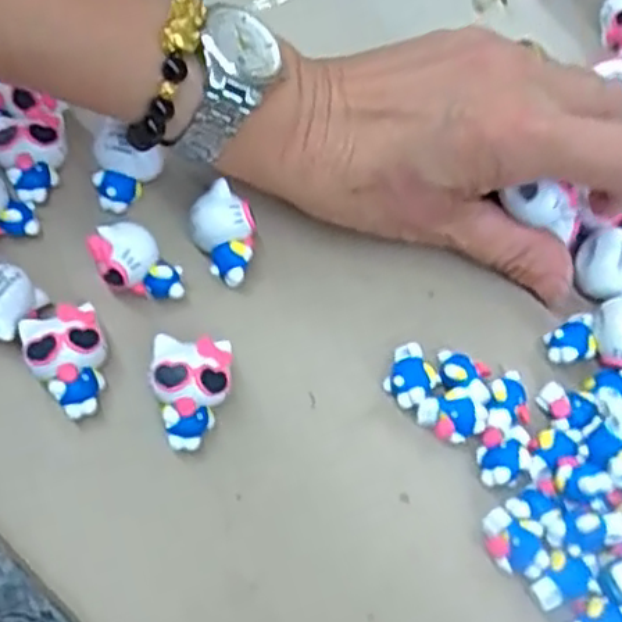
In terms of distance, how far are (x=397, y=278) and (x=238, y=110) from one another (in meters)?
0.09

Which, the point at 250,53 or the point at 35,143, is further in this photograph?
the point at 35,143

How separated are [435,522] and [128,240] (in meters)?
0.14

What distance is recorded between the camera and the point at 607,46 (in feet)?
1.24

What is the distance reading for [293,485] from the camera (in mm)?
274

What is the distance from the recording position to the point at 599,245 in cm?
31.4

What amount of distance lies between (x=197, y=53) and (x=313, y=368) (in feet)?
0.36

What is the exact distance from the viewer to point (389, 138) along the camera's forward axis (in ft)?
0.90

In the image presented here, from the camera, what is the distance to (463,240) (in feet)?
0.98

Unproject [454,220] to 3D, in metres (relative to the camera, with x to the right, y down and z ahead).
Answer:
(0.049, -0.031, 0.292)

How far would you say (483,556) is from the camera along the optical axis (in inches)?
10.62

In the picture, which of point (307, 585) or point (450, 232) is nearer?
point (307, 585)

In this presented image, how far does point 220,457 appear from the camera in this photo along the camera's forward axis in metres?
0.27

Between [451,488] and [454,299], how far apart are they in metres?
0.07

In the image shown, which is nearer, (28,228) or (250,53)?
(250,53)

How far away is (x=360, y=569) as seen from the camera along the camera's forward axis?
0.871 feet

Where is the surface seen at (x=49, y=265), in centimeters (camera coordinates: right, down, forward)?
(-9.4, -1.6, 30.0)

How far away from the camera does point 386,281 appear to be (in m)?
0.31

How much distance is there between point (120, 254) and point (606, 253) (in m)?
0.17

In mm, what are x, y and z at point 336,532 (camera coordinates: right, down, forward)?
(8, 70, 270)

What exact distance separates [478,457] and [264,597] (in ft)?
0.27
